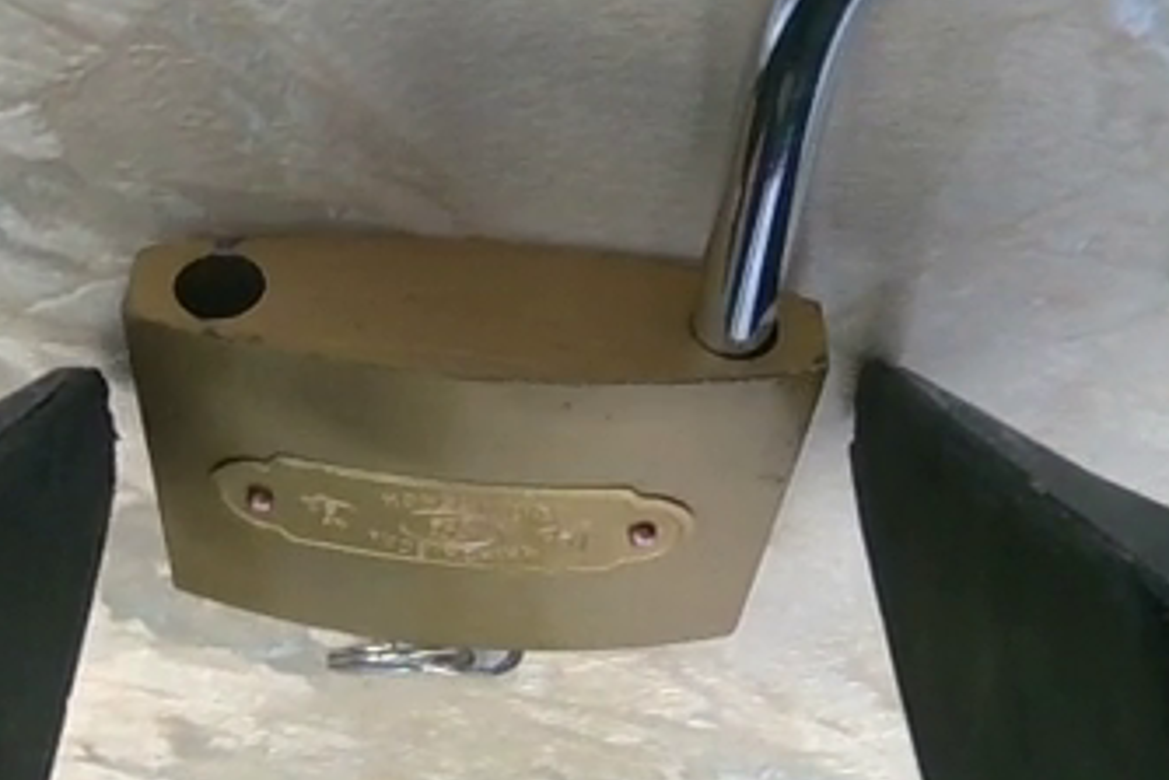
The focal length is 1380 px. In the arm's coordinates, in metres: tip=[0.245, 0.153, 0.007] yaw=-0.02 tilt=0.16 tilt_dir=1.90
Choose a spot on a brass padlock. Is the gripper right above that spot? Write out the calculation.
Brass padlock: at (467, 487)
Spot straight below the gripper: (480, 396)
Offset right in the picture ≈ -0.001 m
Offset up in the picture ≈ 0.003 m
Picture right, in the arm's axes = (cos(yaw), sin(yaw)) = (cos(-0.02), sin(-0.02)) = (1.000, -0.020)
Picture up, in the arm's axes = (-sin(yaw), cos(yaw)) = (0.020, 1.000)
Move = offset right · picture right + offset up · picture up = -0.001 · (1.000, -0.020) + 0.003 · (0.020, 1.000) = (-0.001, 0.003) m
Target = tip + move = (0.245, 0.153) + (-0.001, 0.003) = (0.244, 0.156) m
Distance to move = √((-0.001)² + 0.003²) = 0.003 m
Lined up (within 0.02 m)? 0.003 < 0.02, so yes
